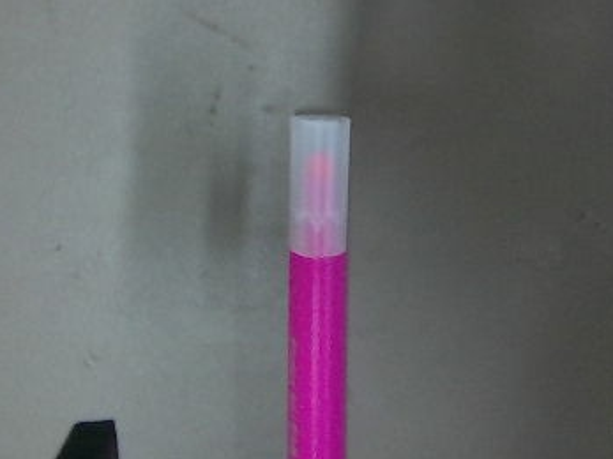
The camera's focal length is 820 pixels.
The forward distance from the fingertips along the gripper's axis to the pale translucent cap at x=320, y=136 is 4.0 cm.
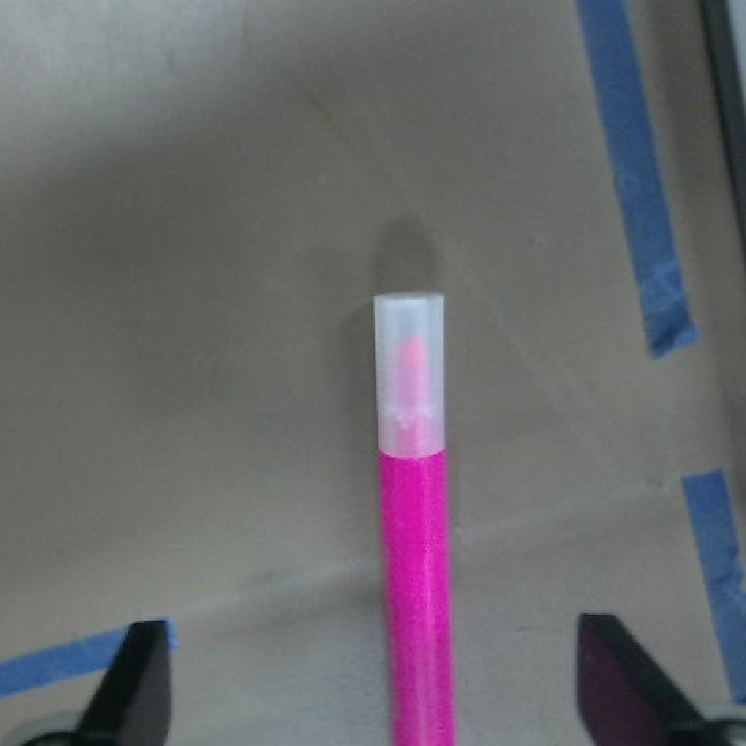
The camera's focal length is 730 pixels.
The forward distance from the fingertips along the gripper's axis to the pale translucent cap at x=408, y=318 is 2.7 cm.
